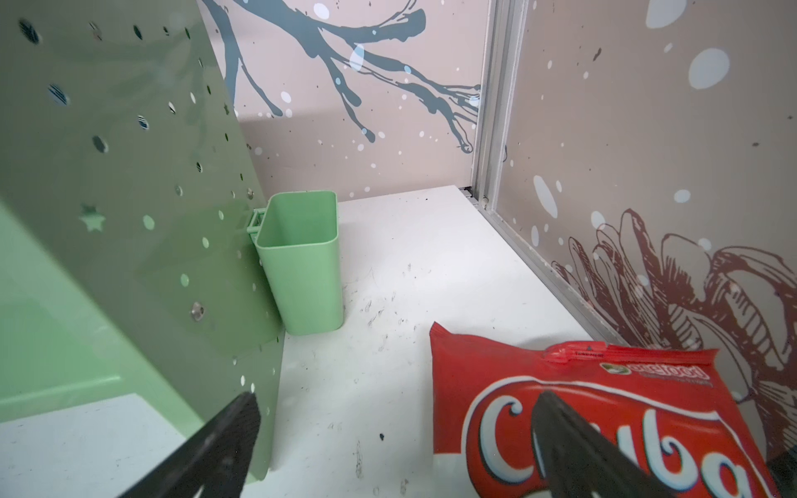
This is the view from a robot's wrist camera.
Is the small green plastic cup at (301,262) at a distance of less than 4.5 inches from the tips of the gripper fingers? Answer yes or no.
No.
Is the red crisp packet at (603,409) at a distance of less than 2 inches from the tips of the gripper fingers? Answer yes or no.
No.
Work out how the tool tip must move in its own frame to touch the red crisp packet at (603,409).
Right: 4.3 inches; down: 2.0 inches; forward: 1.3 inches.
